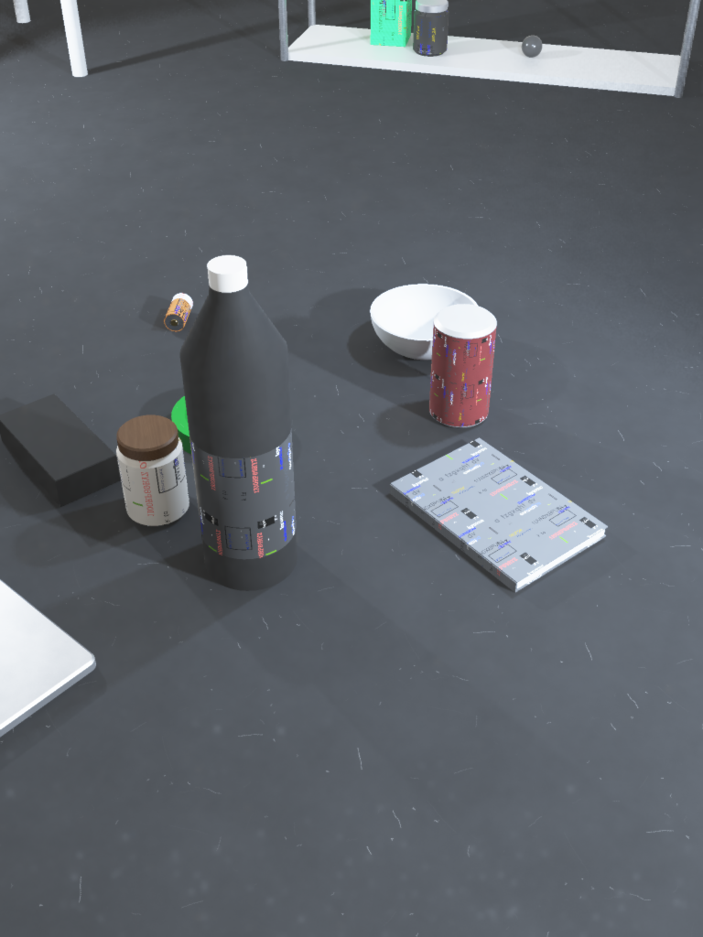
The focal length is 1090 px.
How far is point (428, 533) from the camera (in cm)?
106.5
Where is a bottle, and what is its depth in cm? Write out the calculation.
Position in the image: (240, 434)
Edges: (189, 428), (290, 416)
Size in the image = sqrt((290 - 189)**2 + (428 - 416)**2) = 102 px
True size ~ 8.5 cm
Distance = focal length * true size / size in the image = 1090 * 8.5 / 102 = 90.8 cm
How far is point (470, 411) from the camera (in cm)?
118.0
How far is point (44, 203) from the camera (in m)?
1.641
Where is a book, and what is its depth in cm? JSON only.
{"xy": [498, 513], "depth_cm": 106.7}
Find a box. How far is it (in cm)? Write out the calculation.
Position in the image: (59, 449)
Edges: (31, 473), (85, 424)
Size in the image = sqrt((85 - 31)**2 + (473 - 424)**2) = 73 px
True size ~ 7.5 cm
Distance = focal length * true size / size in the image = 1090 * 7.5 / 73 = 112.0 cm
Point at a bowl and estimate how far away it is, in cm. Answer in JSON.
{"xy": [412, 317], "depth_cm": 135.4}
